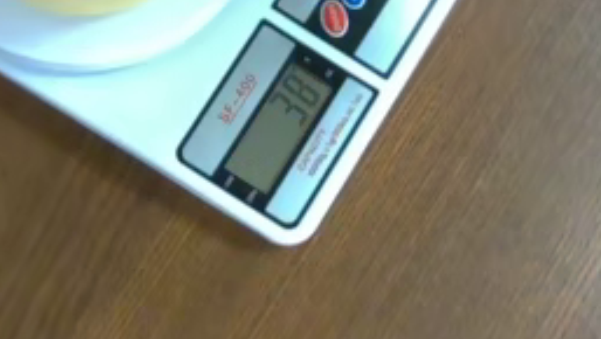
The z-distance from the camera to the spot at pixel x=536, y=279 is 12.4 inches.
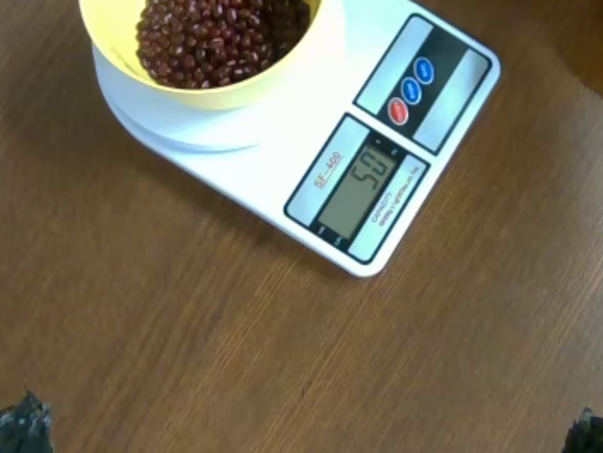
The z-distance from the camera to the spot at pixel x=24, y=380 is 12.2 inches.
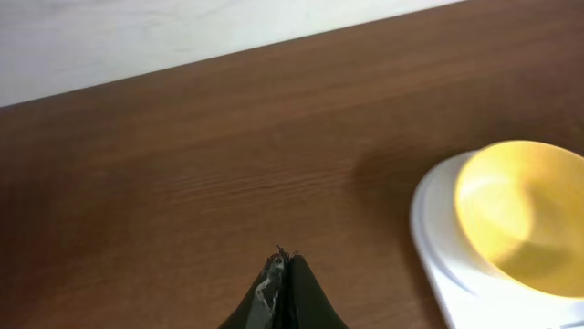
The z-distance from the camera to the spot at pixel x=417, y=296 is 10.8 inches.
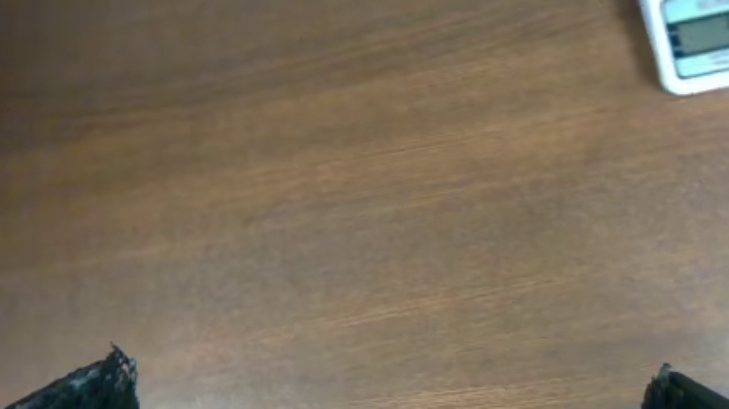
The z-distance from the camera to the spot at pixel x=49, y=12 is 18.1 inches.
